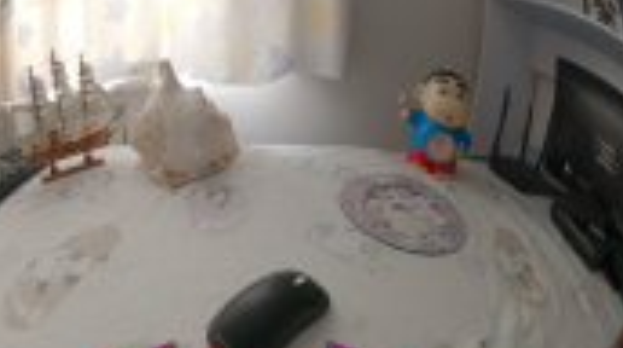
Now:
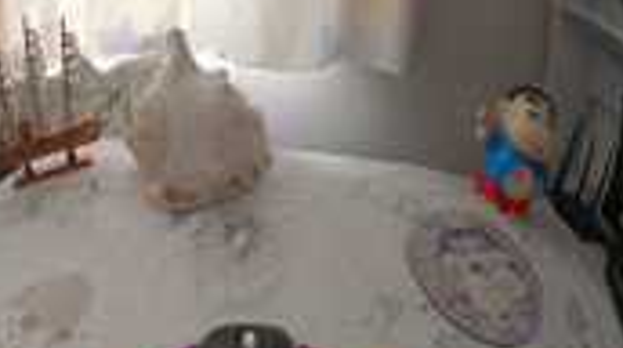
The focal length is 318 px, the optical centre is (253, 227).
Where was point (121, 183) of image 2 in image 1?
[129, 172]
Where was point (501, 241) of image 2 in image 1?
[425, 191]
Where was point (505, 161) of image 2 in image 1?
[425, 132]
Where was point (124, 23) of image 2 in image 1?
[116, 53]
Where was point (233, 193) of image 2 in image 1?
[212, 172]
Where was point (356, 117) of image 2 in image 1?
[309, 117]
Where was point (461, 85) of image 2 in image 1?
[397, 80]
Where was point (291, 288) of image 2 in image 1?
[254, 220]
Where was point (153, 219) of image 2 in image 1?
[158, 191]
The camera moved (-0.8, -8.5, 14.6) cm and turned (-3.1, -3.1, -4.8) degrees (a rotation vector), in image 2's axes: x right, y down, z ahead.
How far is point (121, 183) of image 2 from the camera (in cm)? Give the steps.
Match in image 1: (129, 172)
Lens distortion: too large to triangulate
Depth by eye: about 38.5 cm
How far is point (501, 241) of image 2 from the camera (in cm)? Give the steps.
Match in image 1: (425, 191)
Lens distortion: too large to triangulate
Depth by eye: about 34.7 cm
